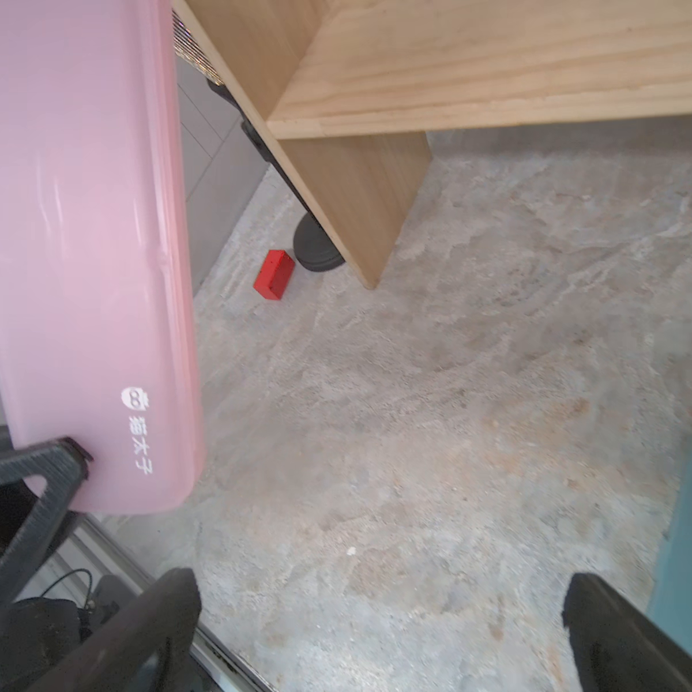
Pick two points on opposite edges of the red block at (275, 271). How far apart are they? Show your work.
True size ≈ 6.4 cm
Endpoints: (265, 297), (284, 251)
Size in pixels = √((284 − 265)² + (297 − 251)²) = 50 px
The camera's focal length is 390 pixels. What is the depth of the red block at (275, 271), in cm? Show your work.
Depth = focal length × true size / size in pixels = 390 × 6.4 / 50 = 49.9 cm
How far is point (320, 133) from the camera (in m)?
0.28
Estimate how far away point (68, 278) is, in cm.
15.1
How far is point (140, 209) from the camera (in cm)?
14.6
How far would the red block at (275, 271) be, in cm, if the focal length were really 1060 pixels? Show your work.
Depth = focal length × true size / size in pixels = 1060 × 6.4 / 50 = 135.7 cm
